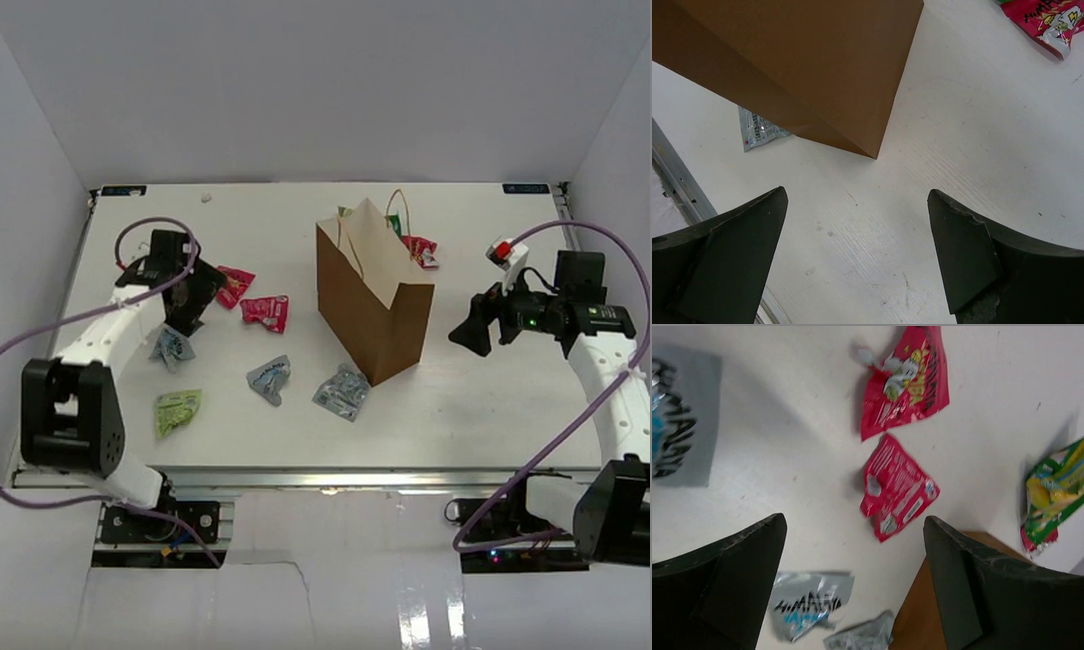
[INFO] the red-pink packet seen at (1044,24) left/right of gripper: Right
